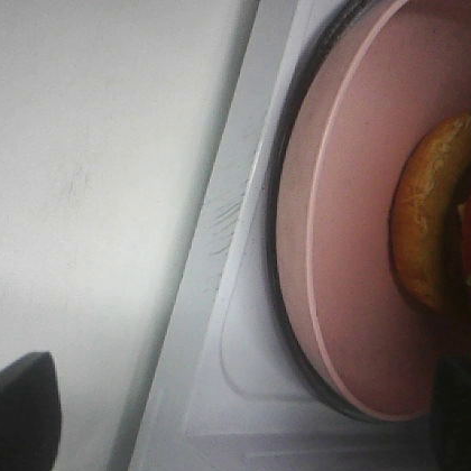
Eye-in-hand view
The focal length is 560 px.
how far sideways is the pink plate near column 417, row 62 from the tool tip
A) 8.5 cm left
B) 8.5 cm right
B

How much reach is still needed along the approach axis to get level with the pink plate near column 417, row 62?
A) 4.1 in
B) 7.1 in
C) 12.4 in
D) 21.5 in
B

